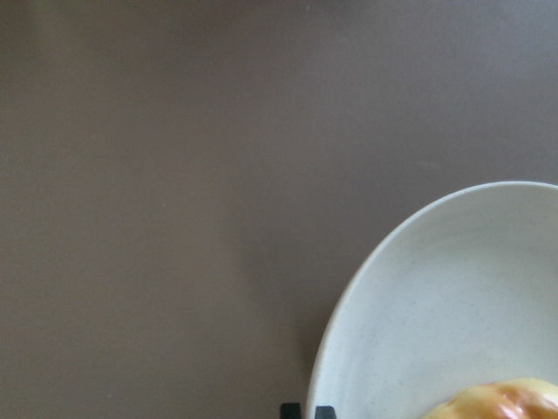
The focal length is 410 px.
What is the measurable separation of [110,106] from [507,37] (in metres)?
0.20

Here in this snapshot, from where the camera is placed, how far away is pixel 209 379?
17.3cm

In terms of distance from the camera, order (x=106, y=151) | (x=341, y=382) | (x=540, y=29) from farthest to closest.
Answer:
(x=540, y=29)
(x=106, y=151)
(x=341, y=382)

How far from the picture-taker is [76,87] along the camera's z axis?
0.627 feet

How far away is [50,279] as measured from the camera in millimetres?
176

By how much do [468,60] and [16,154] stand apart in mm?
225

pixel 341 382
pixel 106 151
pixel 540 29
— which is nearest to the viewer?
pixel 341 382

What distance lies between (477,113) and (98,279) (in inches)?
7.77

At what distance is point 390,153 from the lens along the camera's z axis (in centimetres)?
19.7

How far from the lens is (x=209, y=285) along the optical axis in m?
0.18

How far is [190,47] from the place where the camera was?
0.20m

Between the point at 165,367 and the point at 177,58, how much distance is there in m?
0.14

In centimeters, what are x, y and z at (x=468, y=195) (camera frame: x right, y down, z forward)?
(8.0, -0.7, 17.2)

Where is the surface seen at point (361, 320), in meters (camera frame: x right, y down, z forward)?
(0.035, 0.046, 0.171)

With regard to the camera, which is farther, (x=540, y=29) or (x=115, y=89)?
(x=540, y=29)

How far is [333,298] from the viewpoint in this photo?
0.600 feet

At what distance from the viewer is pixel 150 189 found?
0.18 meters

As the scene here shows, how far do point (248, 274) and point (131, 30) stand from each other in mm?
132

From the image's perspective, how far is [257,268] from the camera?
0.18 m

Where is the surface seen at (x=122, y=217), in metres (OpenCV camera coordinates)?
(-0.071, 0.003, 0.182)

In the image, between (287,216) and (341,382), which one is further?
(287,216)

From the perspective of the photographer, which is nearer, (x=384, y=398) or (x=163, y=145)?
(x=384, y=398)

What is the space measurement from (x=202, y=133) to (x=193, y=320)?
8.6cm
